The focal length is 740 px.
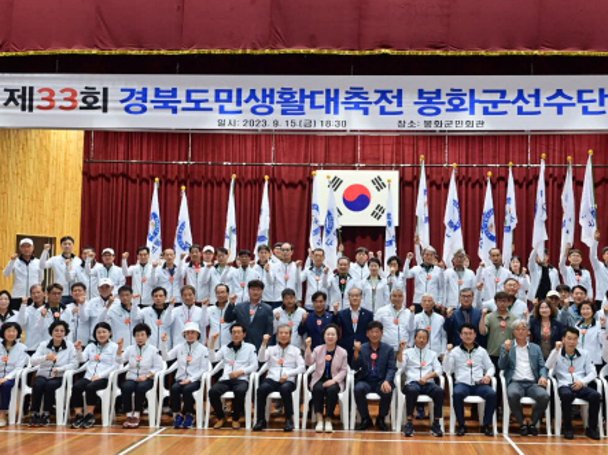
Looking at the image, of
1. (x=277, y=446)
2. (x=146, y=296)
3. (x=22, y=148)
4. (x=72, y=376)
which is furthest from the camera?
(x=22, y=148)

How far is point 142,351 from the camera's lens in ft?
29.0

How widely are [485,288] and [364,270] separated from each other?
166cm

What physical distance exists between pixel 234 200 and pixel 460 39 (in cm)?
590

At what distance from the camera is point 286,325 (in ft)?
28.7

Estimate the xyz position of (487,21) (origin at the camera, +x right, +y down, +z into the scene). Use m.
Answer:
(2.58, -2.89, 10.32)

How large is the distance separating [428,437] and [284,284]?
3.17 metres

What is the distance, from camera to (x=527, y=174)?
14716mm

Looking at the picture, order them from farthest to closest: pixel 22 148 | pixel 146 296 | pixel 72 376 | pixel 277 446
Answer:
pixel 22 148 > pixel 146 296 > pixel 72 376 > pixel 277 446

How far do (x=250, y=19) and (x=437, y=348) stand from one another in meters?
5.33

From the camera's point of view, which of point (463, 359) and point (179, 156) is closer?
point (463, 359)

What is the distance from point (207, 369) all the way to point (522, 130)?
207 inches

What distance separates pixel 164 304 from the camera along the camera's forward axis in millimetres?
9459

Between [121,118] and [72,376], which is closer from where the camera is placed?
[72,376]

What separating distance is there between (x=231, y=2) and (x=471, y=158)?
6.43 meters

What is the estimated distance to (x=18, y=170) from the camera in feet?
44.5

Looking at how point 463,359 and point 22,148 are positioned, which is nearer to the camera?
point 463,359

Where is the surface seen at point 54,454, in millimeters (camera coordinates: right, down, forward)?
(-2302, 2104, 6973)

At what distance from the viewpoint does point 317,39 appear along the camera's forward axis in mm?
10582

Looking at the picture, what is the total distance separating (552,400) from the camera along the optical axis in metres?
8.37

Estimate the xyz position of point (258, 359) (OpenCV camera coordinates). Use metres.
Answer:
(-0.53, 1.58, 8.82)

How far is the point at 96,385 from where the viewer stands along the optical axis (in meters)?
8.62

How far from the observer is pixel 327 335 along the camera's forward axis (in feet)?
27.6
